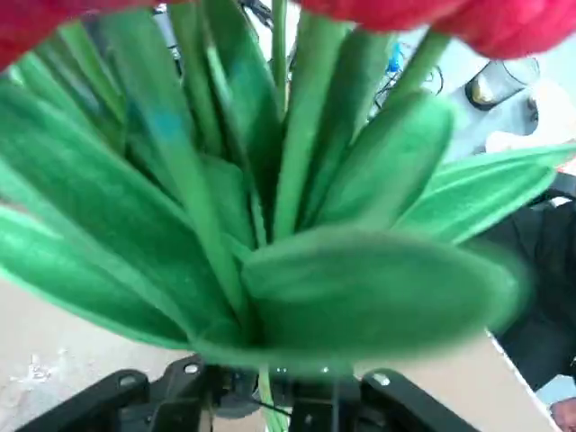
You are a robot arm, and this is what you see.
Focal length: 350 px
Input: Looking at this photo, is point (479,89) or point (512,231) farther from where the picture was taken?
Output: point (479,89)
Input: Between point (97,345) and point (521,389), which is further from where the shot was taken?
Output: point (521,389)
Input: how far behind point (23,405), depth-wise, is point (484,77), in centimeters?
Output: 122.2
Input: Distance from point (23,405) to point (479,89), in centimeters?
Output: 205.2
Input: Determine the distance from point (484,77) to point (521,389). In centimeters, please.
Output: 152.3
Input: How far from the camera would you say point (498,227) is, in centimeters?
Output: 107.7
